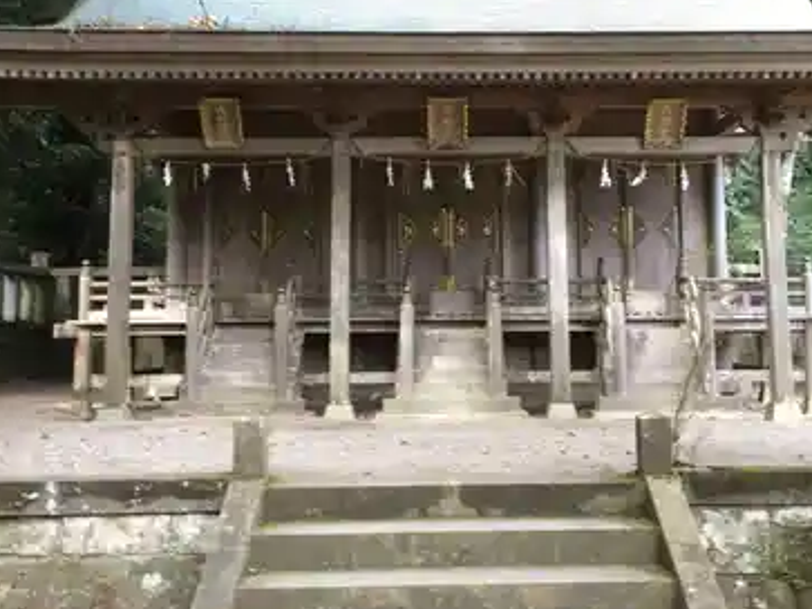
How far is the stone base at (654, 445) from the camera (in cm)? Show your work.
Endpoints: (654, 414), (656, 475)
True span ~ 34.4 cm
Span in the image = sqrt((656 - 654)**2 + (475 - 414)**2) = 61 px
Focal length ~ 990 px
Distance = focal length * true span / span in the image = 990 * 34.4 / 61 = 558.3 cm
